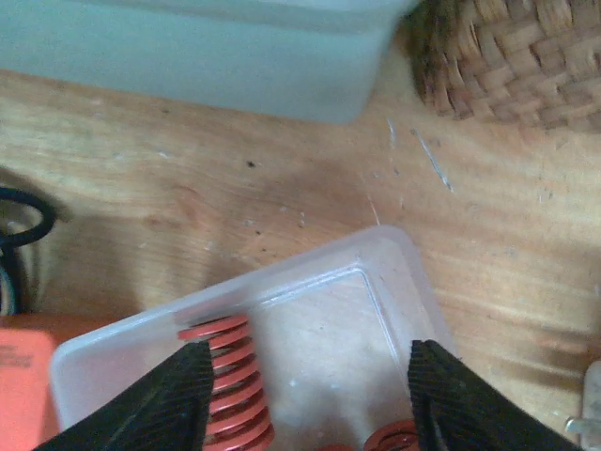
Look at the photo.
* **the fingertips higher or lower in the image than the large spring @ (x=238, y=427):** higher
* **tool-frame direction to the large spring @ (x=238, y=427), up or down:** down
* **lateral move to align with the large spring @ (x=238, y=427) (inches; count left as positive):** 1.0
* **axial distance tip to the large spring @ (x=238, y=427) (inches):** 0.8
